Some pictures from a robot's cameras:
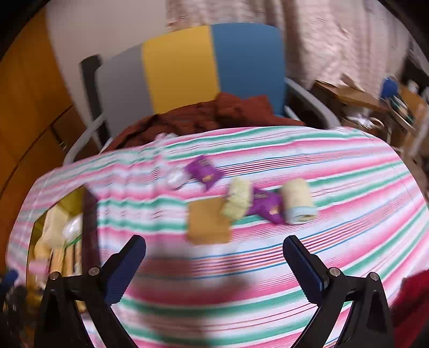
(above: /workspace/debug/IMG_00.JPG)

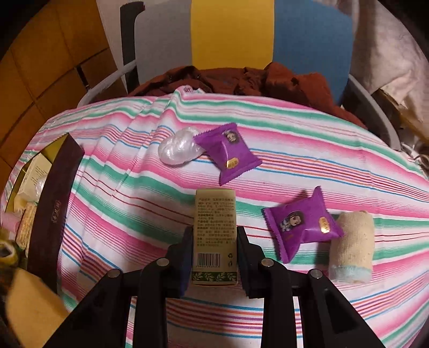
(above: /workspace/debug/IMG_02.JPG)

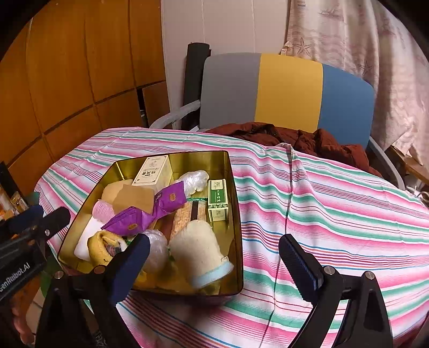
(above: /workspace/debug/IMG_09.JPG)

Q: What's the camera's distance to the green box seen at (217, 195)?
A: 26.6 centimeters
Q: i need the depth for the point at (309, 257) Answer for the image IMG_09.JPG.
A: 7.2 centimeters
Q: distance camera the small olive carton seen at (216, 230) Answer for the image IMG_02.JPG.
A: 10.6 centimeters
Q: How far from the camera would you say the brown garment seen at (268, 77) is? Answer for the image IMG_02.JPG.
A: 40.1 centimeters
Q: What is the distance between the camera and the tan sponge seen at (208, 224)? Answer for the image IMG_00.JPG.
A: 22.3 centimeters
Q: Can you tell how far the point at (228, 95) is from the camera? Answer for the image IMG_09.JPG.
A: 89.9 centimeters
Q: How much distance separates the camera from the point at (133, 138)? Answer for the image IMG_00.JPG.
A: 61.0 centimeters
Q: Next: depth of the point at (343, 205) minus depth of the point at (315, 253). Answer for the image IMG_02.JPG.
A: 2.1 centimeters
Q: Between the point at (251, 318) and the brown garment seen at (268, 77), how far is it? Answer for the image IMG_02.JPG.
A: 55.1 centimeters
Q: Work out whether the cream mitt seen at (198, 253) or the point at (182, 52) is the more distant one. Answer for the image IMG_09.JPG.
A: the point at (182, 52)
